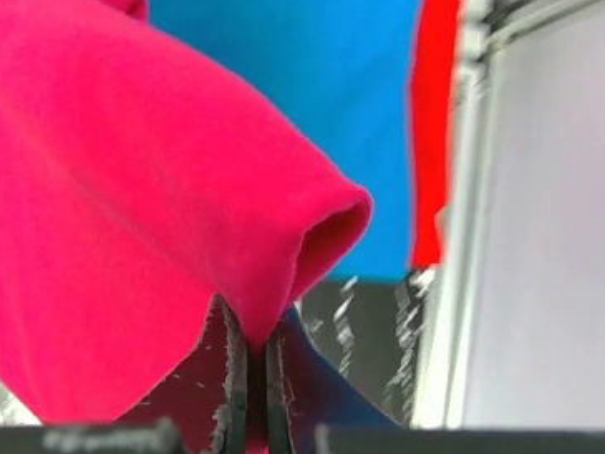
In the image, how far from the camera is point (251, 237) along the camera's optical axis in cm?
12.4

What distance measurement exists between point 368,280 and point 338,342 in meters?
0.045

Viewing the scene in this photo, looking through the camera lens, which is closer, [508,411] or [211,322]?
[211,322]

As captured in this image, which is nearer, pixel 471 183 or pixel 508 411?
pixel 508 411

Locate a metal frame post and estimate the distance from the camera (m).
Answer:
(474, 151), 0.486 m

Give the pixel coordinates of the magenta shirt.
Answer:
(93, 201)

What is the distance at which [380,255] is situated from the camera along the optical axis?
0.393 metres

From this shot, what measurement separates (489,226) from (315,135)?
17.1 cm

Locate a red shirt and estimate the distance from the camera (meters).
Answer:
(445, 68), 0.428 meters

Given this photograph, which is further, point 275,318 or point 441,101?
point 441,101

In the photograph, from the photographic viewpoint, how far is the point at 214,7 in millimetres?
350

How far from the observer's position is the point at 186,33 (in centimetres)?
34.8

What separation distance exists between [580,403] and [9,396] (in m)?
0.328

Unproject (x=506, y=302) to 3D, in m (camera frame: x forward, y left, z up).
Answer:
(0.451, -0.139, -0.051)

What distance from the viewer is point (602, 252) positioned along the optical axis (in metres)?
0.381

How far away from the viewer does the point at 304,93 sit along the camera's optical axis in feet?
1.222

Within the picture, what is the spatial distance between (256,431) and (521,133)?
1.376ft

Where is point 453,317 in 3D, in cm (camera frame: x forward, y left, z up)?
(46.1, -10.5, -6.3)

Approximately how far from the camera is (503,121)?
0.489m

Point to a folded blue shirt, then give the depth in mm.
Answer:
(292, 35), 368 mm

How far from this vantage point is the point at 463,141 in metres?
0.483
